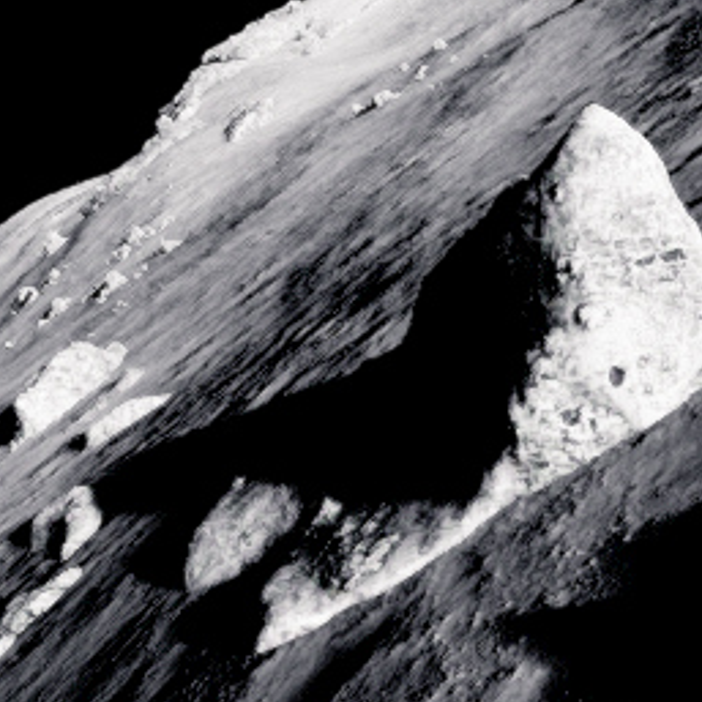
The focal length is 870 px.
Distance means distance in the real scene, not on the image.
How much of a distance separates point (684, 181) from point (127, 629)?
40.5ft

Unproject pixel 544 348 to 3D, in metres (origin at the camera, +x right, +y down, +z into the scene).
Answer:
(1.94, -0.01, 9.09)

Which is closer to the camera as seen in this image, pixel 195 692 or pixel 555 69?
pixel 195 692

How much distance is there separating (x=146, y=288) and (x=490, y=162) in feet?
114

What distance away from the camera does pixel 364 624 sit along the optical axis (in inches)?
340

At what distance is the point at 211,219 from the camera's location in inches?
3083

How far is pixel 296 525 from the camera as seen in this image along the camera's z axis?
1176cm

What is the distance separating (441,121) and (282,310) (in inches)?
973

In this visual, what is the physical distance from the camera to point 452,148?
4203 cm

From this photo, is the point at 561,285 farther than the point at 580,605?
Yes

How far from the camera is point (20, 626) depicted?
15.6 metres

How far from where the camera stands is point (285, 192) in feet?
213

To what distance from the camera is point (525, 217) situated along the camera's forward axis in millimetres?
9981

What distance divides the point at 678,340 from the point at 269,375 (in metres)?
14.8

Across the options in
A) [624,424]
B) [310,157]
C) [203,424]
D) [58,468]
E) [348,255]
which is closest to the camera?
[624,424]

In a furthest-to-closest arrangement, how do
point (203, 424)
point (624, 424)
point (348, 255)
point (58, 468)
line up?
point (348, 255), point (58, 468), point (203, 424), point (624, 424)

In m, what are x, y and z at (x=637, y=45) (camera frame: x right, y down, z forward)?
(11.86, -12.76, 38.50)

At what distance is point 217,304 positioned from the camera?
40970mm

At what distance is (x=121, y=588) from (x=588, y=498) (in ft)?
29.7

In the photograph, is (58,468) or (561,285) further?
(58,468)

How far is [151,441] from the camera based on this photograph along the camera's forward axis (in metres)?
24.1

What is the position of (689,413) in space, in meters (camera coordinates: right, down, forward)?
(3.20, 0.62, 8.63)

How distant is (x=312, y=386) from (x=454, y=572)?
34.9ft
